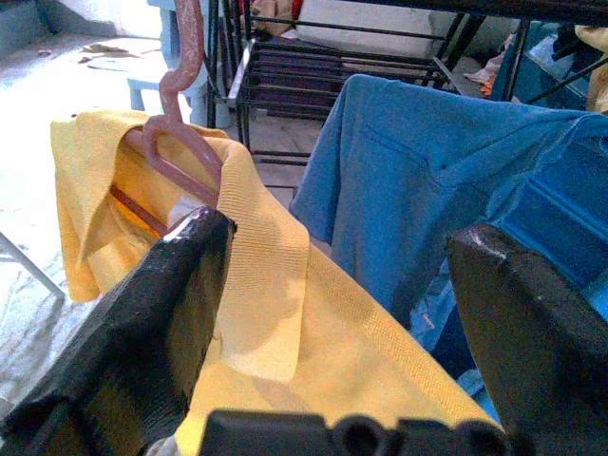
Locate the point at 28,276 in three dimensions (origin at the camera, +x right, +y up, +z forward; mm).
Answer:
(-730, -141, 1022)

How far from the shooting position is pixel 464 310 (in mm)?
97

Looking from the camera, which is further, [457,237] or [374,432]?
[457,237]

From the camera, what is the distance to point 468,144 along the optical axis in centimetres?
26.9

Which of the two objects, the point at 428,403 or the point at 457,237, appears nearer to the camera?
the point at 457,237

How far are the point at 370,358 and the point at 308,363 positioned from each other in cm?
2.9

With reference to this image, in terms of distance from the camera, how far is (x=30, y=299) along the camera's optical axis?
970mm

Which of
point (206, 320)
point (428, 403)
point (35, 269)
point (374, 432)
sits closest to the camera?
point (374, 432)

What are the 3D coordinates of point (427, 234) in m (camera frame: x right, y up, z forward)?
(0.102, -0.009, 0.319)

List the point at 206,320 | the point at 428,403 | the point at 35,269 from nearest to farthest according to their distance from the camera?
the point at 206,320 → the point at 428,403 → the point at 35,269

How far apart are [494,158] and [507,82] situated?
27.64 inches

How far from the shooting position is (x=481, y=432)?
0.193ft

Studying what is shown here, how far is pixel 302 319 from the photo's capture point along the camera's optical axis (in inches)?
6.48

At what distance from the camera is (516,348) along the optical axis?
0.07m

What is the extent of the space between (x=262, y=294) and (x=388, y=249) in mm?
218

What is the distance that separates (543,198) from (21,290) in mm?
1163

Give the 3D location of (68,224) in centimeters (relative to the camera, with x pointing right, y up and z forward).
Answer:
(-23.0, -0.1, 37.7)

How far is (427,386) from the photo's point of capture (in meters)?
0.15

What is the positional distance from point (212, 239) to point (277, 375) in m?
0.10

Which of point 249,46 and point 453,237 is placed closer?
point 453,237

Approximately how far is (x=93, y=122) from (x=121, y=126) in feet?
0.10

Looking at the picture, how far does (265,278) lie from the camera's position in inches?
6.02

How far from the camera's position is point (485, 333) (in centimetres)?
8.4
